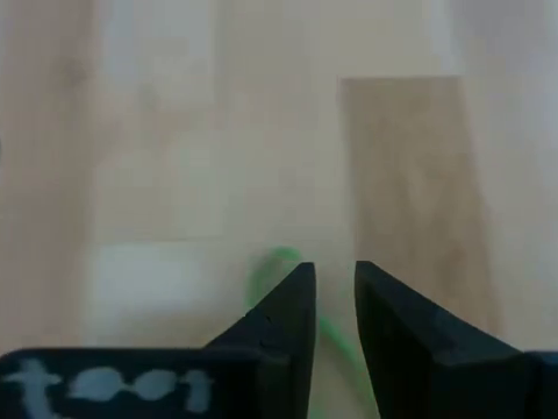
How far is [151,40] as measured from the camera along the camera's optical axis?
0.145 metres

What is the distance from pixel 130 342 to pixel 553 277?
14.7cm

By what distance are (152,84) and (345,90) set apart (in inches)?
2.81

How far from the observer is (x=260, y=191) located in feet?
0.436

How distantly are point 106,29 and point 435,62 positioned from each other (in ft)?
0.416

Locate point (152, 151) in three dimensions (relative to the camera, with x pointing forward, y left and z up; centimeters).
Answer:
(13.6, 4.4, 2.0)

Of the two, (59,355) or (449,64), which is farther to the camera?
(449,64)

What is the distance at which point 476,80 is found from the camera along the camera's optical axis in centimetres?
14.4

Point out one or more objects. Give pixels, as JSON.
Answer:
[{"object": "band", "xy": [338, 341]}]

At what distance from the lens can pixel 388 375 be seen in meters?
0.075

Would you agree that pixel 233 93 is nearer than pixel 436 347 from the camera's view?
No

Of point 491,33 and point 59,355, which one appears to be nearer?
point 59,355

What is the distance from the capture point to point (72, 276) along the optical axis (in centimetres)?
12.6

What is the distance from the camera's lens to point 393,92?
0.466ft

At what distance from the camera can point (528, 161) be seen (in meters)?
0.137

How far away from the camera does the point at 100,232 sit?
12.9 cm

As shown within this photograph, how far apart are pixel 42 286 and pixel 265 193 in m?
0.078

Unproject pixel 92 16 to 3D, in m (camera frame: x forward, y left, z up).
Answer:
(0.146, 0.070, 0.073)
